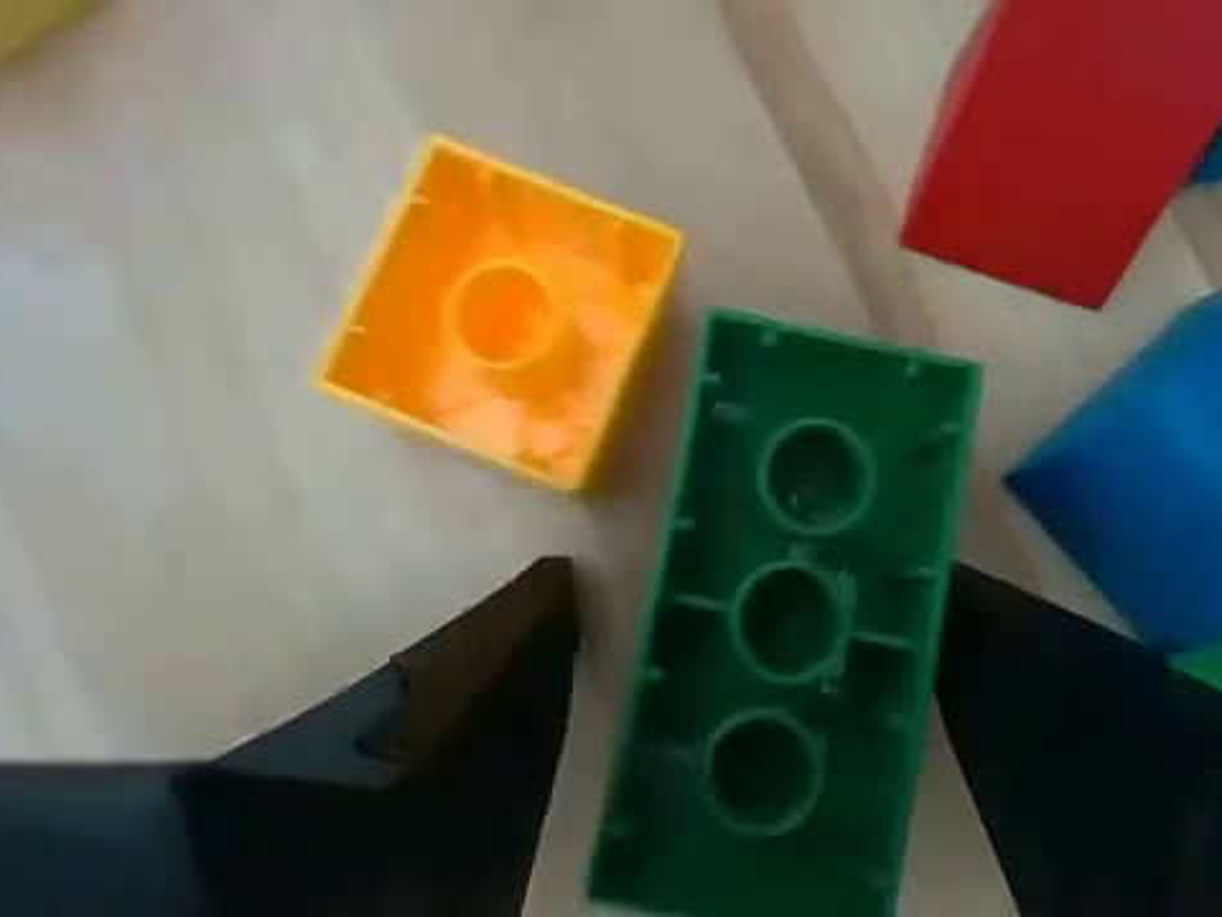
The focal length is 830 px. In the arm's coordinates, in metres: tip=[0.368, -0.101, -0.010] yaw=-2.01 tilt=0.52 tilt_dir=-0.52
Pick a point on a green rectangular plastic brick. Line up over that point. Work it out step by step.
Green rectangular plastic brick: at (782, 612)
Going straight down, the gripper lands at: (757, 610)
Offset right in the image ≈ 0.000 m
Offset up in the image ≈ 0.000 m
Image right, in the arm's axes = (cos(yaw), sin(yaw)) = (cos(-2.01), sin(-2.01)) = (-0.425, -0.905)
Image up, in the arm's axes = (-sin(yaw), cos(yaw)) = (0.905, -0.425)
Move = offset right × image right + offset up × image up = 0.000 × (-0.425, -0.905) + 0.000 × (0.905, -0.425) = (0.000, 0.000) m
New position = tip + move = (0.368, -0.101) + (0.000, 0.000) = (0.368, -0.101) m
Length of the move = √(0.000² + 0.000²) = 0.000 m
Lined up already (within 0.02 m)? 0.000 < 0.02, so yes
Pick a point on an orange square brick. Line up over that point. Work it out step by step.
Orange square brick: at (505, 312)
Going straight down, the gripper lands at: (757, 610)
Offset right in the image ≈ -0.032 m
Offset up in the image ≈ 0.036 m
Image right, in the arm's axes = (cos(yaw), sin(yaw)) = (cos(-2.01), sin(-2.01)) = (-0.425, -0.905)
Image up, in the arm's axes = (-sin(yaw), cos(yaw)) = (0.905, -0.425)
Move = offset right × image right + offset up × image up = -0.032 × (-0.425, -0.905) + 0.036 × (0.905, -0.425) = (0.046, 0.014) m
New position = tip + move = (0.368, -0.101) + (0.046, 0.014) = (0.414, -0.087) m
Length of the move = √(0.046² + 0.014²) = 0.048 m
Lined up already (within 0.02 m)? 0.048 ≥ 0.02, so no
